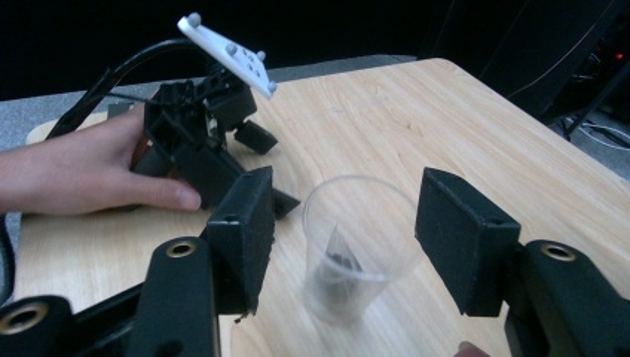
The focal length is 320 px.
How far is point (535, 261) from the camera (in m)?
0.063
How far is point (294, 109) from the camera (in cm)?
40.2
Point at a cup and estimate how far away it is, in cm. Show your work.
Pixel: (360, 211)
Endpoints: (360, 175), (363, 312)
Size in the image = sqrt((363 - 360)**2 + (312 - 175)**2) = 137 px
True size ~ 8.8 cm
Depth = focal length * true size / size in the image = 320 * 8.8 / 137 = 20.6 cm
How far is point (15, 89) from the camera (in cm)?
97.0
